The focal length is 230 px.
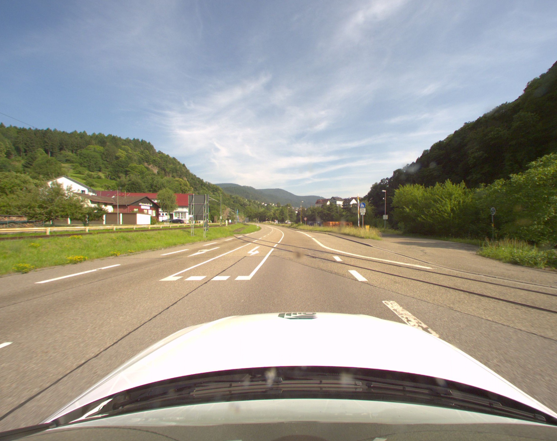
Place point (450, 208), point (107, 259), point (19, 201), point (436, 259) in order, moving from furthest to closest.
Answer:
point (19, 201) → point (450, 208) → point (107, 259) → point (436, 259)

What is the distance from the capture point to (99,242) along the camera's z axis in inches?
557

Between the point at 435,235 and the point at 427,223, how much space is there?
156 centimetres

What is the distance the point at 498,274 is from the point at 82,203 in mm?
42853

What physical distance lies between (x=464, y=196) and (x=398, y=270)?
26.0 m

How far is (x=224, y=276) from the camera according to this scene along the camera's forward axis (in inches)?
261

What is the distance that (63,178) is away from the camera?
220ft

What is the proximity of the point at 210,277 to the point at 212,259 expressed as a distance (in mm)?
3802

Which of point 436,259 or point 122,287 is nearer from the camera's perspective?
point 122,287

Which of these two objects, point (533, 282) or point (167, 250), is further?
point (167, 250)

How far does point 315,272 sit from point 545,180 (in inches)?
683

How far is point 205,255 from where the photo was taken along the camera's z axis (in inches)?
463

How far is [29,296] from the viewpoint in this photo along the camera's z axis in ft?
17.2

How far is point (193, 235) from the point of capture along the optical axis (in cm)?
2672

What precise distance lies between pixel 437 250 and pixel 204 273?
11513mm

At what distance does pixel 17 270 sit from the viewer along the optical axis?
849 centimetres

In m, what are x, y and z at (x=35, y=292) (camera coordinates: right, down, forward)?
(-5.40, 1.58, 5.57)

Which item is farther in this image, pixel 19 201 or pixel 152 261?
pixel 19 201

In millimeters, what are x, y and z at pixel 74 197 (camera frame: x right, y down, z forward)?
(-27794, -3031, 34135)

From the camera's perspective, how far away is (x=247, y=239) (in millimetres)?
24248

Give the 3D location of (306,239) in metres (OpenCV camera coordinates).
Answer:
(2.68, 1.81, 21.78)

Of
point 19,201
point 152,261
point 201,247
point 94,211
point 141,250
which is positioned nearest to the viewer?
point 152,261

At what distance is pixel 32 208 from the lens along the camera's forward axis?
3099cm
